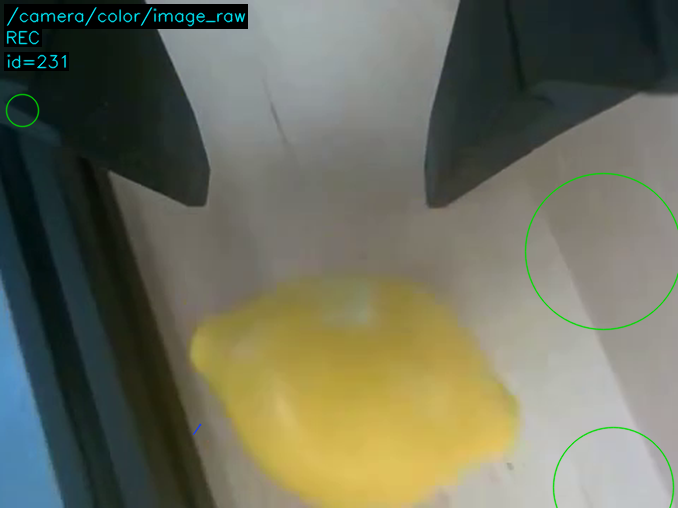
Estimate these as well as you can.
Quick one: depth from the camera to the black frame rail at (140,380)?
0.095 m
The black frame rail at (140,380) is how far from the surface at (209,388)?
0.014 m
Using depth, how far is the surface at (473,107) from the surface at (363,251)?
0.034 m
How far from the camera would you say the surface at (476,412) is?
0.082 m
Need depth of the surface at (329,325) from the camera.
0.087 m
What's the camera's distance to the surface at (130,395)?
0.092 m
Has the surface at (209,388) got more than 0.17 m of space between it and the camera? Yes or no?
No
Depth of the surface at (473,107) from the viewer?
0.078 m
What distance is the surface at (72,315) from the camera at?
0.096 m
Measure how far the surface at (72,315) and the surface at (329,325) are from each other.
0.053 m
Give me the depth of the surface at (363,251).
0.092 m
